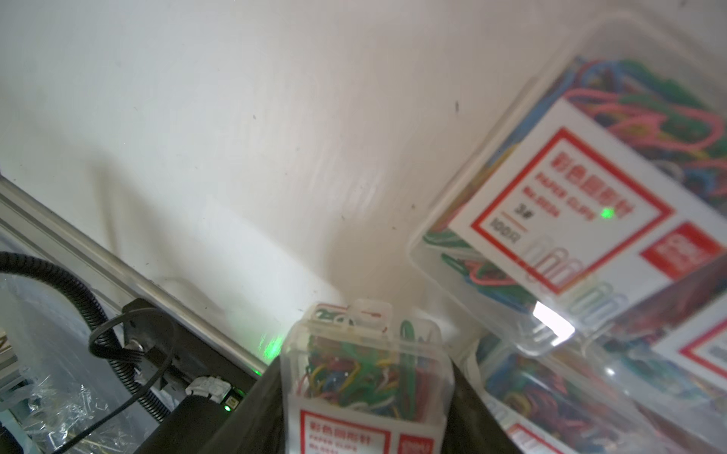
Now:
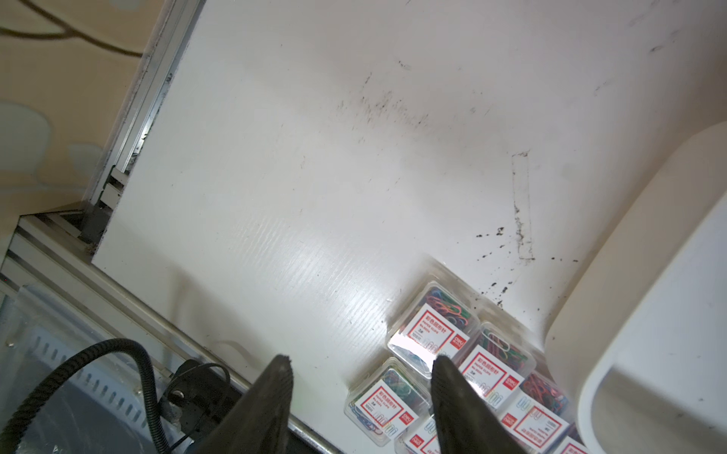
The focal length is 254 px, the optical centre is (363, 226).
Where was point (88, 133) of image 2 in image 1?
out of view
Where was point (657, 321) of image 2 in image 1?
out of view
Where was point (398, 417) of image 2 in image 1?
hidden
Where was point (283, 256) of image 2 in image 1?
[185, 89]
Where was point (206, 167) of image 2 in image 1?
out of view
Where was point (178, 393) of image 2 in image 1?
[134, 343]
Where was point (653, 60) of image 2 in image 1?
out of view
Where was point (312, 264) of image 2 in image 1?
[238, 91]
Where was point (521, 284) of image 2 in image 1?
out of view
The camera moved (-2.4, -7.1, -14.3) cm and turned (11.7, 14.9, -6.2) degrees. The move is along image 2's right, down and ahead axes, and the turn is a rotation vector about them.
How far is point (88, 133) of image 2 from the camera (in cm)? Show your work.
In image 1: out of view, so can't triangulate
Depth ≈ 26.5 cm
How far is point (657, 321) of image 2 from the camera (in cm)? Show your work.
In image 1: out of view, so can't triangulate
Depth ≈ 21.0 cm
